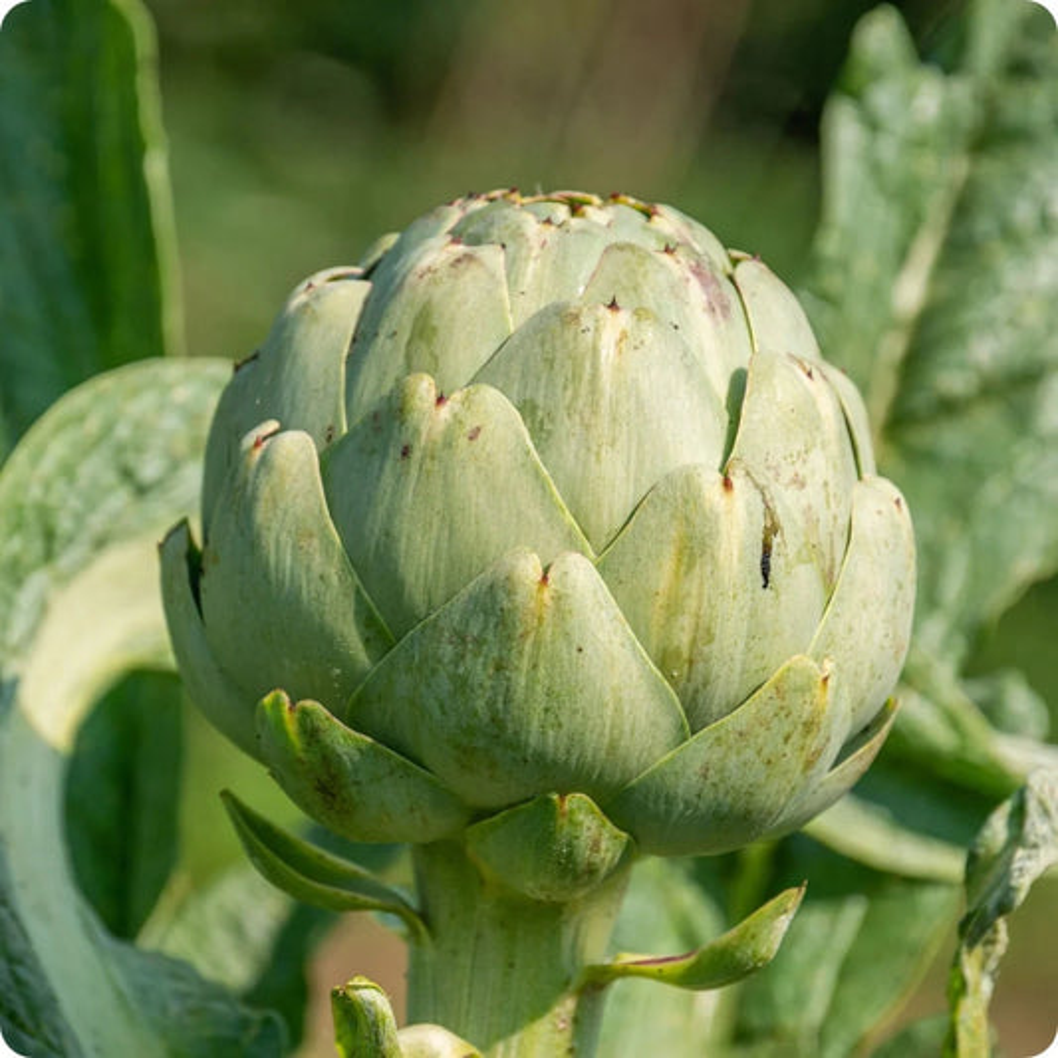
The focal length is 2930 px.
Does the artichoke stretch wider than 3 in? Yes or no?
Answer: Yes
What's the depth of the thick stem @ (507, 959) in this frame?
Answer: Roughly 17.0 in.
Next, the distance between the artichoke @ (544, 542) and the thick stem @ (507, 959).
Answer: That's roughly 2.7 in.
